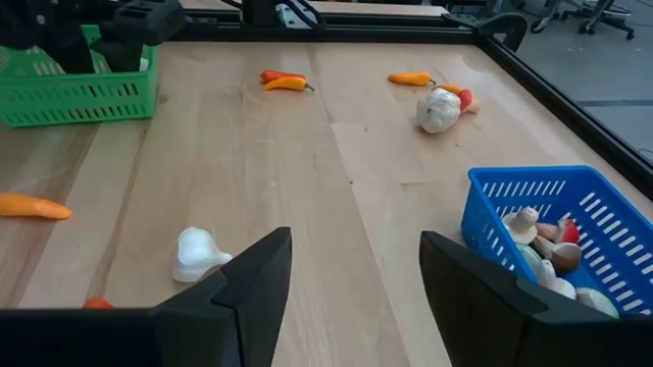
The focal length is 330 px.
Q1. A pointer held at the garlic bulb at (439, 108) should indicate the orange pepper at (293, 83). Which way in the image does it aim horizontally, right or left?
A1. Left.

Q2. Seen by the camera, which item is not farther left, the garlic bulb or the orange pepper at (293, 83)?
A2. The garlic bulb.

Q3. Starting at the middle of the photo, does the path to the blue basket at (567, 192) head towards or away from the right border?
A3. Towards.

